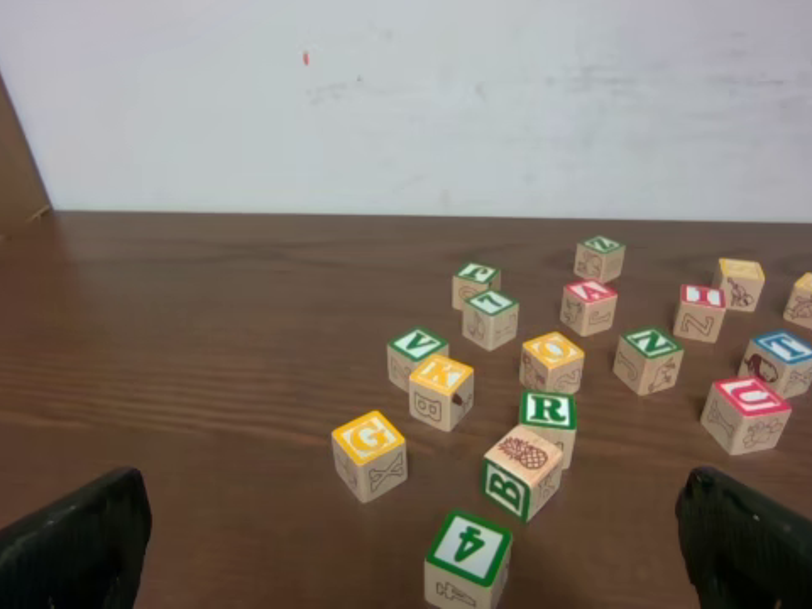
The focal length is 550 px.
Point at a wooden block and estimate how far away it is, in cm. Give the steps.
Position in the image: (367, 440)
Opposite edges: (353, 420), (388, 490)
Size in pixels = √((388 − 353)² + (490 − 420)²) = 78 px
True size ≈ 4.1 cm
Depth = focal length × true size / size in pixels = 550 × 4.1 / 78 = 28.9 cm
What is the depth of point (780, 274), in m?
0.482
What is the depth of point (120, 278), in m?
0.519
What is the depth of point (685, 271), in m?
0.494
